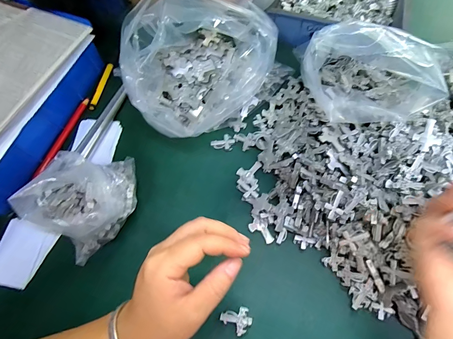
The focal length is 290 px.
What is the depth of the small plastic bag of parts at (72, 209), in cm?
35.5
